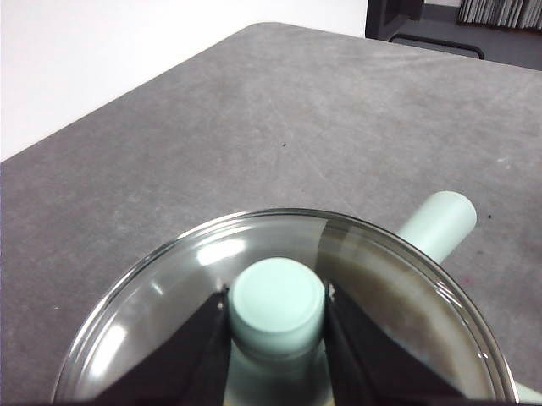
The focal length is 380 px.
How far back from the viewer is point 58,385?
138mm

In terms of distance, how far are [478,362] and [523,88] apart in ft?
1.82

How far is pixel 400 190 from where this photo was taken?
414 millimetres

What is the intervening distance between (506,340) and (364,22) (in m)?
1.23

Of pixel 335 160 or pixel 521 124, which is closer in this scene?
pixel 335 160

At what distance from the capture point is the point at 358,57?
66.0cm

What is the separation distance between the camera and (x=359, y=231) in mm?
179

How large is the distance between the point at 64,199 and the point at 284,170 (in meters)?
0.24

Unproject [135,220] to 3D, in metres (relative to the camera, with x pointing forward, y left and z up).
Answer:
(0.395, 0.146, -0.017)

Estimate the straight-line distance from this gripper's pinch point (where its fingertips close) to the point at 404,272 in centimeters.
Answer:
6.9

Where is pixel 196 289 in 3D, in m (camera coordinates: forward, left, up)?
(0.174, 0.036, -0.039)

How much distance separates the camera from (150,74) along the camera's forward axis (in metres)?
0.63

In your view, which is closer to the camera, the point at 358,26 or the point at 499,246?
the point at 499,246

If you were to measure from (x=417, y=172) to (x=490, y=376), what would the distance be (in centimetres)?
32.2

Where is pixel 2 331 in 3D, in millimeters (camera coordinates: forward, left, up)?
(310, 221, -103)

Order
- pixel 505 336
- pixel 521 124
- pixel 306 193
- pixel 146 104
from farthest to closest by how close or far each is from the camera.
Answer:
pixel 146 104 → pixel 521 124 → pixel 306 193 → pixel 505 336

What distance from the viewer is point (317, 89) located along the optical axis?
58.5cm

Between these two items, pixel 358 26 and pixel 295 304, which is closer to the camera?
pixel 295 304

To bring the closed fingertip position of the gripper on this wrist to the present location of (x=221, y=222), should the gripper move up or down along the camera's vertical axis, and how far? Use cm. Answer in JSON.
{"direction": "up", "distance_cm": 2.0}

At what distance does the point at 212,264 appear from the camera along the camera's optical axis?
17.7 cm

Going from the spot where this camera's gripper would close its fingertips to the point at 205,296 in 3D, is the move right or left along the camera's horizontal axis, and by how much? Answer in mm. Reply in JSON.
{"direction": "left", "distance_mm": 34}

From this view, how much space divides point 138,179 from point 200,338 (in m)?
0.39

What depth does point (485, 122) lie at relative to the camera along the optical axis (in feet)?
1.65

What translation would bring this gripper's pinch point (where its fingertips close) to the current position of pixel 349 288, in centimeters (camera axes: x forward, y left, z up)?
(4.8, -3.1, -0.8)

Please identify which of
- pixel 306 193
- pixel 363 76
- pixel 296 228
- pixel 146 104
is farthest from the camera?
pixel 363 76

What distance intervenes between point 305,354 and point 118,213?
1.141ft

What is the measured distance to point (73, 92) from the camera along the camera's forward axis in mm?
528
